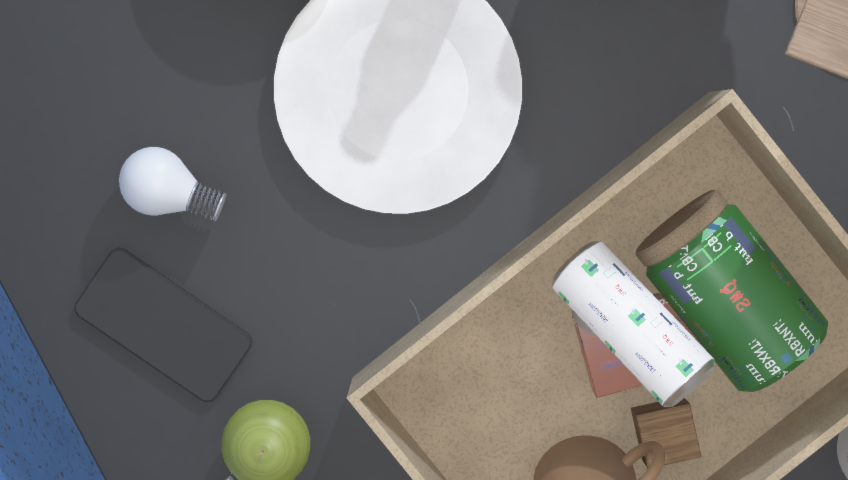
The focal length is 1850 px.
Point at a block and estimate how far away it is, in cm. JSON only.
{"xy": [667, 430], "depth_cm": 150.5}
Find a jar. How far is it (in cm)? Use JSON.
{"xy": [732, 292], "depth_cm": 142.1}
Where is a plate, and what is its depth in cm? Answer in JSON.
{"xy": [398, 98], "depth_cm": 153.3}
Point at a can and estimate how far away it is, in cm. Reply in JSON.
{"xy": [632, 323], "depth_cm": 140.2}
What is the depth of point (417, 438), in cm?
155.1
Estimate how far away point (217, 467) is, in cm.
155.6
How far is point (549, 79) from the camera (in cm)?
153.6
